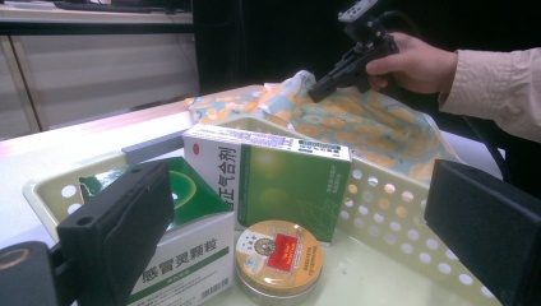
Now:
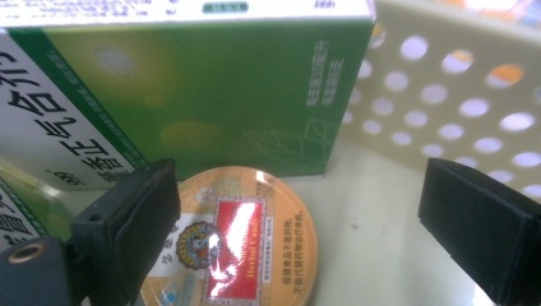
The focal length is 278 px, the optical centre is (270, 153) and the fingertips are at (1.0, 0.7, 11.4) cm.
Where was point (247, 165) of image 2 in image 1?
[293, 224]
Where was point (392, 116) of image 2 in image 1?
[368, 216]
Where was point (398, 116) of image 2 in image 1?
[371, 216]
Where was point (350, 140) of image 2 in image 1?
[348, 232]
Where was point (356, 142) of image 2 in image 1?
[352, 233]
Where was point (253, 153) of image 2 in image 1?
[298, 215]
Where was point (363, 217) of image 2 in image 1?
[350, 269]
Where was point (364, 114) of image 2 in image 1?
[354, 214]
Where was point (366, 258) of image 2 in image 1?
[350, 289]
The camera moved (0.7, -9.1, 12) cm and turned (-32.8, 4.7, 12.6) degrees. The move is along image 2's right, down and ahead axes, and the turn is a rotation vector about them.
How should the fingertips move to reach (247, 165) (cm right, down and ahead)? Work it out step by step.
Same point in image 1: (293, 224)
Lens distortion: small
Corrected for the turn = (293, 224) rotated by (32.8, -4.7, -12.6) degrees = (267, 57)
Disparity in y = 57 - 165 = -108 px
Pixels from centre = 57 - 153 = -96 px
Depth = (focal length · move down - pixels from centre · move ahead) / disparity = (278 · (-9.1) - (-96) · 12) / (-108) = (-2529.8 - (-1152)) / (-108) = -1377.8 / (-108) = 12.8 cm
Right of the camera = (x - centre x) · depth / focal length = (247 - 270) · 12.8 / 278 = -1.1 cm
Down from the camera = (y - centre y) · depth / focal length = (165 - 153) · 12.8 / 278 = 0.6 cm
Offset = (right, down, depth) - fingertips = (-1.1, 0.6, 12.8) - (1.0, 0.7, 11.4) = (-2.1, -0.1, 1.4) cm
Between the fingers? maybe
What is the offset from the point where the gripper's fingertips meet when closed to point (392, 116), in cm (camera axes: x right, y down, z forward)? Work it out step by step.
Same point in image 1: (368, 216)
Lens distortion: small
Corrected for the turn = (368, 216) rotated by (32.8, -4.7, -12.6) degrees = (341, 31)
Disparity in y = 31 - 116 = -85 px
Pixels from centre = 31 - 153 = -122 px
Depth = (focal length · move down - pixels from centre · move ahead) / disparity = (278 · (-9.1) - (-122) · 12) / (-85) = (-2529.8 - (-1464)) / (-85) = -1065.8 / (-85) = 12.5 cm
Right of the camera = (x - centre x) · depth / focal length = (392 - 270) · 12.5 / 278 = 5.5 cm
Down from the camera = (y - centre y) · depth / focal length = (116 - 153) · 12.5 / 278 = -1.7 cm
Offset = (right, down, depth) - fingertips = (5.5, -1.7, 12.5) - (1.0, 0.7, 11.4) = (4.5, -2.4, 1.1) cm
Between the fingers? no
